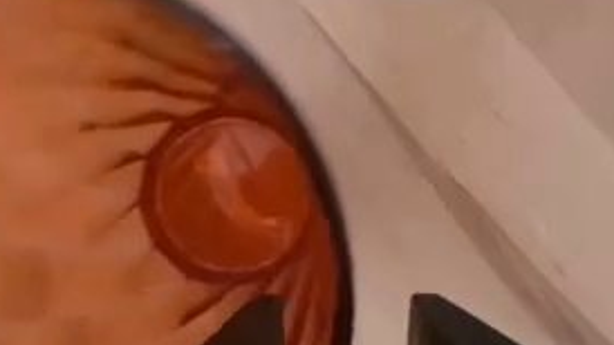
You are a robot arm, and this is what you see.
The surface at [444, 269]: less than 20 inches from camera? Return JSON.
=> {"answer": true}
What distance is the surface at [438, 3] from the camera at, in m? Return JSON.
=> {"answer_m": 0.262}
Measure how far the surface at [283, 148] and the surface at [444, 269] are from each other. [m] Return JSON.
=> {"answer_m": 0.074}
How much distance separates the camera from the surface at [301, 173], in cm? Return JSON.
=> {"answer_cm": 26.0}
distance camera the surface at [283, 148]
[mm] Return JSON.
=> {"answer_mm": 261}
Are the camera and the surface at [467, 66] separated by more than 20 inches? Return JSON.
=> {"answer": false}
